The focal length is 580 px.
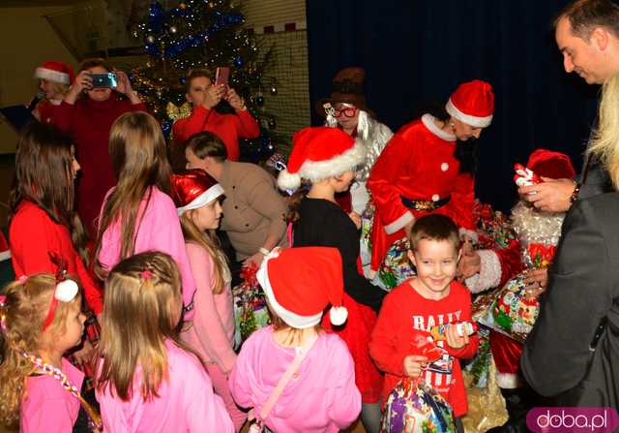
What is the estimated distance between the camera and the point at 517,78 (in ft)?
14.3

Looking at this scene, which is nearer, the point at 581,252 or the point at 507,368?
the point at 581,252

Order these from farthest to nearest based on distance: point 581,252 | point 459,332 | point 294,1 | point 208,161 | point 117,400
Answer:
1. point 294,1
2. point 208,161
3. point 459,332
4. point 117,400
5. point 581,252

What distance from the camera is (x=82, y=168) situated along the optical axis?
13.6 feet

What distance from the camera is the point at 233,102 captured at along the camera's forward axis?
480cm

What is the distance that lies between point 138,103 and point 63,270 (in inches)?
91.6

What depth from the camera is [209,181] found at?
297 cm

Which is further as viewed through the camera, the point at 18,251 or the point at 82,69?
the point at 82,69

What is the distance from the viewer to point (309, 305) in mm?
2154

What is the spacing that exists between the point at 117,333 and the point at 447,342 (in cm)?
135

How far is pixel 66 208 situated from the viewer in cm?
290

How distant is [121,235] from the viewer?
102 inches

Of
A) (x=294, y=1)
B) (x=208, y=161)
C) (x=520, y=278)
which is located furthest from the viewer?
(x=294, y=1)

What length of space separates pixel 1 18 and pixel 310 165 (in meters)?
13.1

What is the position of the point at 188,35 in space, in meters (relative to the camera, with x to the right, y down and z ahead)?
(-1.35, -2.01, 6.46)

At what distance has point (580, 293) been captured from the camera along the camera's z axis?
1.51 m

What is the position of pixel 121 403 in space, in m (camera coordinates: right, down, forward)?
(-0.64, 0.64, 2.00)

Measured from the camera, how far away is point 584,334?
5.10 ft

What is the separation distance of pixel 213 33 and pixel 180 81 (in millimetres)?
650

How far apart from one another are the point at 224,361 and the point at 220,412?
689mm

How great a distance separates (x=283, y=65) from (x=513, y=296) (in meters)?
5.14

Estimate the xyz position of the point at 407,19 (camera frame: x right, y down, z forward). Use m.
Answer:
(0.87, -1.73, 5.13)

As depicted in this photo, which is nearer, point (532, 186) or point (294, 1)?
point (532, 186)
